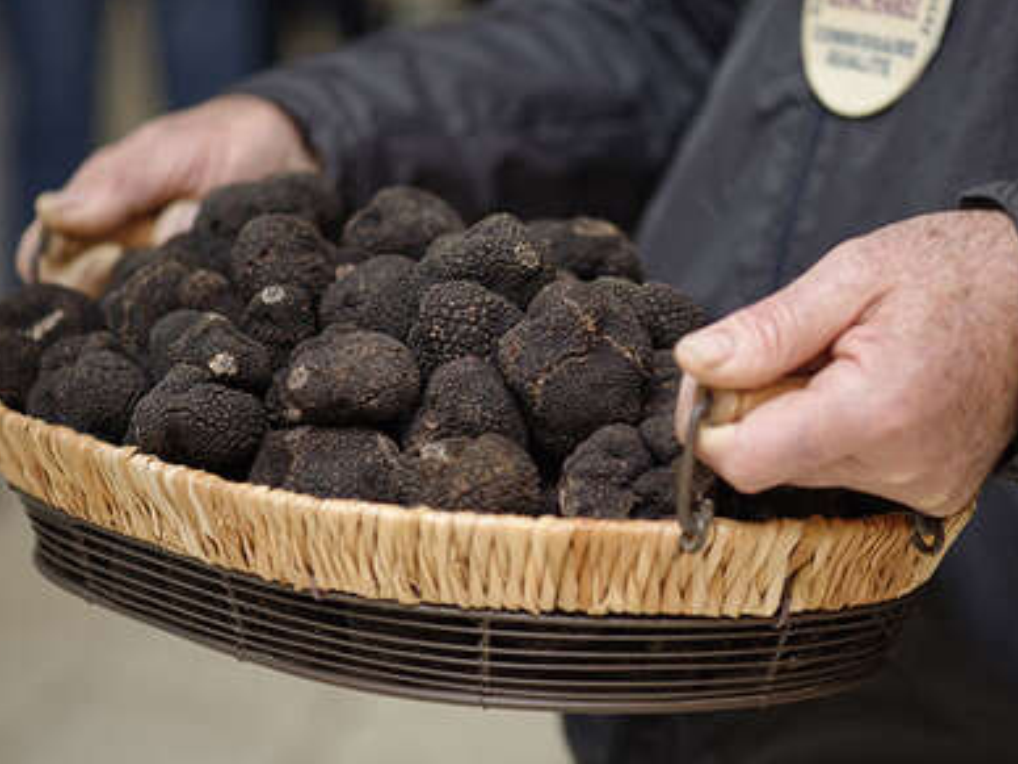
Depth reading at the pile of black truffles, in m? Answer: Approximately 0.789 metres.
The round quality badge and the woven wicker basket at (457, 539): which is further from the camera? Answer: The round quality badge.
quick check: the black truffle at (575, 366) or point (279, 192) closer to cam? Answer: The black truffle at (575, 366).
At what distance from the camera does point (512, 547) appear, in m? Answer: Approximately 0.700 metres.
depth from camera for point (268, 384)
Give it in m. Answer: Approximately 0.827 metres.
